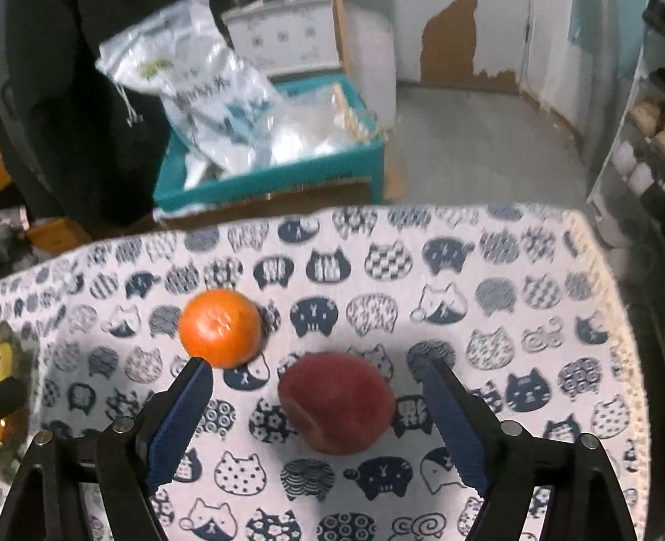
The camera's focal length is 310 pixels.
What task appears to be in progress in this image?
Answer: The gripper appears to be positioned to pick up the reddish, rounded object.
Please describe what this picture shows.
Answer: The picture shows an orange citrus fruit and a reddish, rounded object on a cloth printed with cats and other animals, with two dark gripper fingers in the foreground and a teal container holding plastic bags in the background.
hey which is further back, the point at x=411, y=115 or the point at x=227, y=430
Answer in a sentence.
Answer: The farther one is the point at x=411, y=115.
What is the distance between the camera and the point at x=508, y=458? Answer in a sentence.
Answer: The camera is 2.3 in from the point at x=508, y=458.
distance from camera to the point at x=269, y=84? Tell me briefly.
Answer: Roughly 19.6 in from the viewpoint.
Quick one: the red peach at x=337, y=402 or the point at x=416, y=64, which is farther out from the camera? Answer in a sentence.
Answer: It would be the point at x=416, y=64.
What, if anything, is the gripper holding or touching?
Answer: The gripper does not appear to be holding anything, as its fingers are open.
